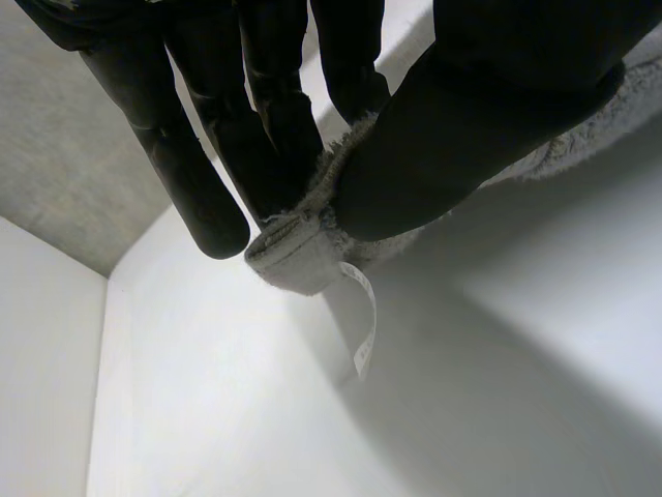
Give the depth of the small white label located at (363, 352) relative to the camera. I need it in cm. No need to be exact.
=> About 24 cm.
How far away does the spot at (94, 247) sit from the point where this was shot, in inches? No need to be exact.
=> About 27 in.
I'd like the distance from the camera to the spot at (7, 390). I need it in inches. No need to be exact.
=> About 15 in.
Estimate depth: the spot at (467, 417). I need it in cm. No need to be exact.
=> About 18 cm.
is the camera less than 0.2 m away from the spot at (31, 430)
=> Nope.
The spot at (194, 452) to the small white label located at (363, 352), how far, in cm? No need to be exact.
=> About 15 cm.
